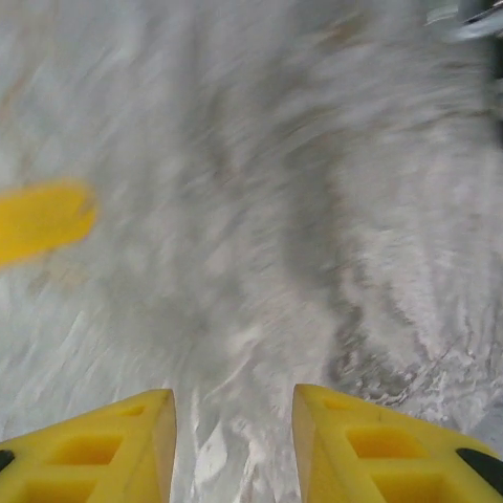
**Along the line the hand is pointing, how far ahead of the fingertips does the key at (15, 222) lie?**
0.055 m

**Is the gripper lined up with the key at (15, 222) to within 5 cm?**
nope

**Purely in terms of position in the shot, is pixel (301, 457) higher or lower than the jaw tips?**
lower

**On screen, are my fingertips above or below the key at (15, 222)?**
below

